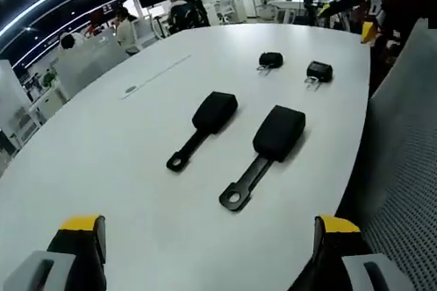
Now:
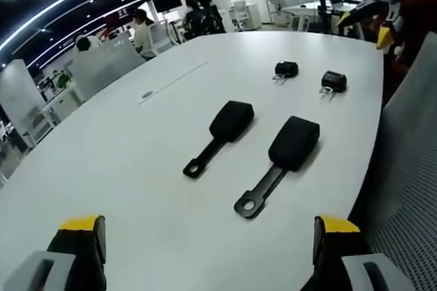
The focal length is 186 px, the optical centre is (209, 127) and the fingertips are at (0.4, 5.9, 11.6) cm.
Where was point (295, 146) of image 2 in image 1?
[280, 136]
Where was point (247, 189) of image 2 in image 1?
[232, 181]
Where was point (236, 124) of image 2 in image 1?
[219, 115]
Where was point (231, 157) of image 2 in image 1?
[214, 149]
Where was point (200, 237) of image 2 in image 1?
[185, 233]
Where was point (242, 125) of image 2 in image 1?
[225, 116]
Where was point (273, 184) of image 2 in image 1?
[258, 175]
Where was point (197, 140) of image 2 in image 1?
[180, 133]
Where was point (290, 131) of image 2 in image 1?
[274, 121]
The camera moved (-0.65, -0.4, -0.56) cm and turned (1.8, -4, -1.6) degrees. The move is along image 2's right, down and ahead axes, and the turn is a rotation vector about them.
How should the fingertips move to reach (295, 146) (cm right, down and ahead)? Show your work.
In image 1: (280, 136)
Lens distortion: small
With the camera's turn undone = (280, 136) rotated by (-1.8, 4, 1.6) degrees = (295, 144)
Shift in y = 144 - 146 = -2 px, too small to triangulate
Depth by eye ≈ 21.8 cm
Right of the camera ≈ 10.9 cm
Down from the camera ≈ 2.4 cm
From the fingertips = (right, down, depth) - fingertips = (10.9, 2.4, 21.8) - (0.4, 5.9, 11.6) = (10.5, -3.5, 10.2) cm
Between the fingers? no
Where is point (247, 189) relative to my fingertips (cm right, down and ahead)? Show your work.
In image 1: (232, 181)
Lens distortion: small
With the camera's turn undone = (232, 181) rotated by (-1.8, 4, 1.6) degrees = (244, 189)
Shift in x = 244 - 247 = -3 px, too small to triangulate
Depth by eye ≈ 22.2 cm
Right of the camera ≈ 4.8 cm
Down from the camera ≈ 7.9 cm
From the fingertips = (right, down, depth) - fingertips = (4.8, 7.9, 22.2) - (0.4, 5.9, 11.6) = (4.4, 2.0, 10.6) cm
Between the fingers? no
